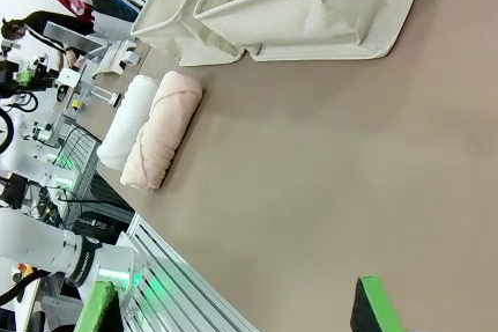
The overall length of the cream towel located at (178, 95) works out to 21.1 centimetres.
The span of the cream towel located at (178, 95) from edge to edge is 7.0 centimetres.
